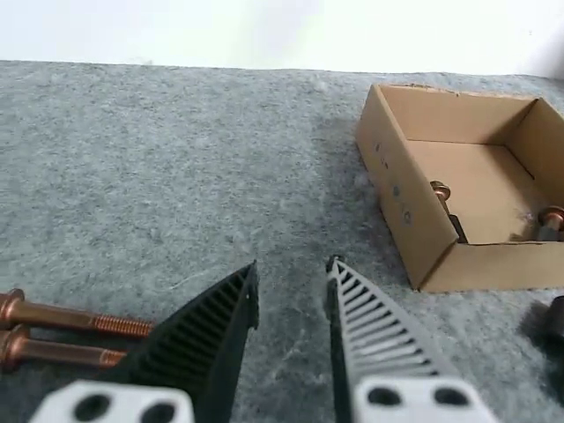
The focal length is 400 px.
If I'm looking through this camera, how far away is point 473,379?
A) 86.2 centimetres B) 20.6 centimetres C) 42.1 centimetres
B
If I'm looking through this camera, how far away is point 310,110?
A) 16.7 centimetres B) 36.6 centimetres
B
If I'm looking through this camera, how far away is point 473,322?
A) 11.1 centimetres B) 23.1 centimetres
B
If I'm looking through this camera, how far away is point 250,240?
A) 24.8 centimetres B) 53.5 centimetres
A
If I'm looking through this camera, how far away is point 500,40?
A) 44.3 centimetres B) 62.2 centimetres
A
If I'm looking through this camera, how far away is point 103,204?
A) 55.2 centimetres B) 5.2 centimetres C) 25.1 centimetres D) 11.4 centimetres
C
